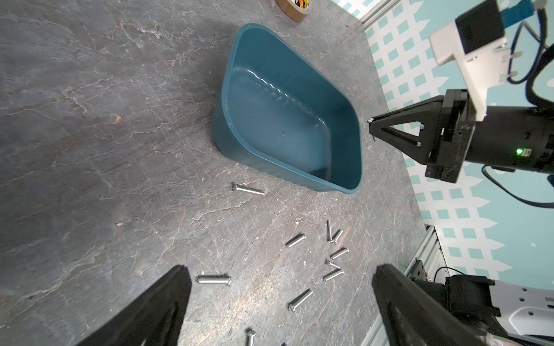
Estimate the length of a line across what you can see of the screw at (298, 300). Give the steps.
Physical size ≈ 4.0 cm
Edge pixels: (289, 310), (310, 289)
Size in pixels = √((310 − 289)² + (310 − 289)²) = 30 px
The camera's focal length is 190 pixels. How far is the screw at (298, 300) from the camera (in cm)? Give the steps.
Distance from the camera = focal length × physical size / size in pixels = 190 × 4.0 / 30 = 25.3 cm
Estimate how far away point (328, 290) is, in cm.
29.4
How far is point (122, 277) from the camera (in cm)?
15.7
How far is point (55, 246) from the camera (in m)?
0.139
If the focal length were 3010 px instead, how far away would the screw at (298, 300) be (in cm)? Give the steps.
Distance from the camera = focal length × physical size / size in pixels = 3010 × 4.0 / 30 = 401.3 cm
